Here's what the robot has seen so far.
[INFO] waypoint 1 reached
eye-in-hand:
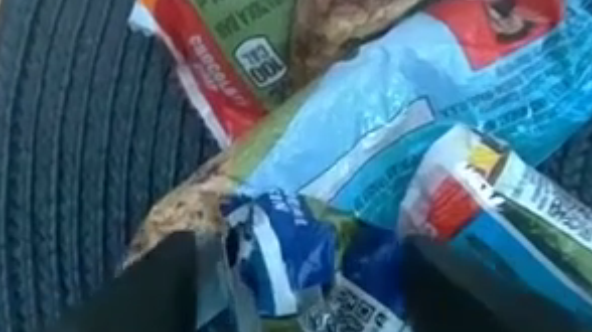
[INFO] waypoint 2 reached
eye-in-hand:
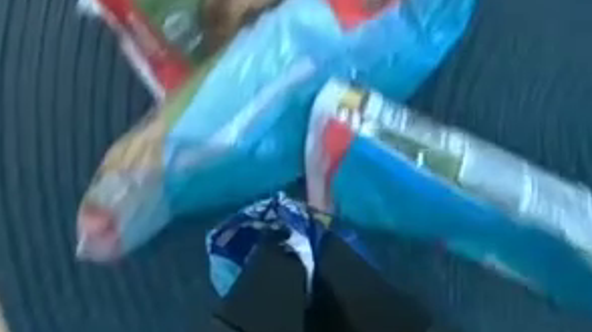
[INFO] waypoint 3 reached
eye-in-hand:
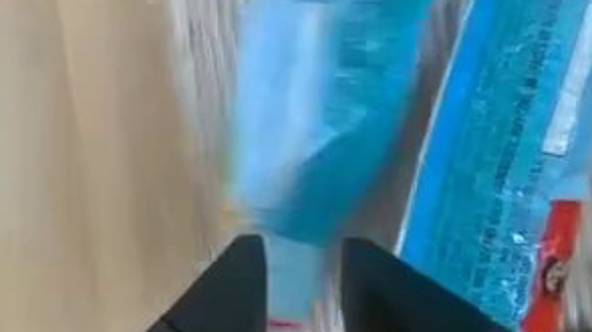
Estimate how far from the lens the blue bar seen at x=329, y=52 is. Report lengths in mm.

Around 133 millimeters.

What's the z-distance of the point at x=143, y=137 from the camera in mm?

Around 164 millimeters.

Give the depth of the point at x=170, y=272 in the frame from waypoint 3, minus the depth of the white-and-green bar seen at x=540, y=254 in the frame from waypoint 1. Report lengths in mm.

50 millimeters.

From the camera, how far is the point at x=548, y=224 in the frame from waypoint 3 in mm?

Around 137 millimeters.

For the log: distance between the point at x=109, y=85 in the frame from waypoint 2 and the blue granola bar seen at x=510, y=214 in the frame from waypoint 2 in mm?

Around 109 millimeters.

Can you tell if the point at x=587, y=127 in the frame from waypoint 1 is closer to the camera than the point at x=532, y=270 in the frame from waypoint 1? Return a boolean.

False

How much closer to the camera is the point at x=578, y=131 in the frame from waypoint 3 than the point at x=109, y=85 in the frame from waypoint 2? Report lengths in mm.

41 millimeters.

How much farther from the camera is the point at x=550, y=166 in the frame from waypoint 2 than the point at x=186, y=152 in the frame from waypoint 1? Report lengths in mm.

52 millimeters.

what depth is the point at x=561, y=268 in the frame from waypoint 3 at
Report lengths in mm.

Around 139 millimeters.

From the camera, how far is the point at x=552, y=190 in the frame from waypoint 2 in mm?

Around 169 millimeters.

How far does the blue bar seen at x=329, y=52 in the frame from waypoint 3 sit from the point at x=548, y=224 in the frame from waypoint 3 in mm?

Around 57 millimeters.

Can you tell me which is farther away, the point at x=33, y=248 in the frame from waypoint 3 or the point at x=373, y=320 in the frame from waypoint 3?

The point at x=33, y=248 in the frame from waypoint 3.

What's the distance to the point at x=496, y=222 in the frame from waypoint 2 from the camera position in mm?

Around 161 millimeters.

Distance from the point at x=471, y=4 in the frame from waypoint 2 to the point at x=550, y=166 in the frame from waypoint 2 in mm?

Around 54 millimeters.

